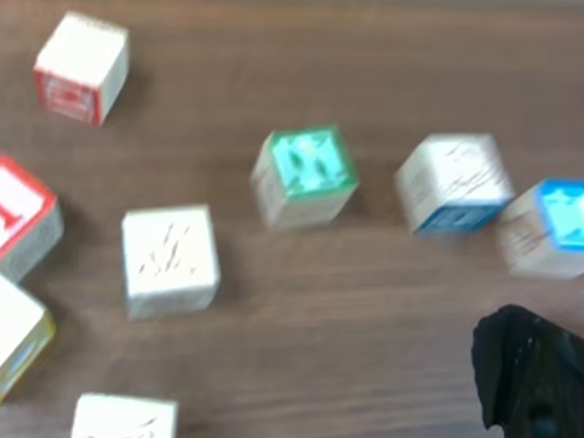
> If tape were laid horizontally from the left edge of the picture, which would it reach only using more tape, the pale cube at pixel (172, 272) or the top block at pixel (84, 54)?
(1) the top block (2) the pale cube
2
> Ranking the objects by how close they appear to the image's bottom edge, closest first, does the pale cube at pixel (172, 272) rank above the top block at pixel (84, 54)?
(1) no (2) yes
2
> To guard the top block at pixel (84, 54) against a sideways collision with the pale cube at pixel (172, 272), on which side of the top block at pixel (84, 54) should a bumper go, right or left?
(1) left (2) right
2
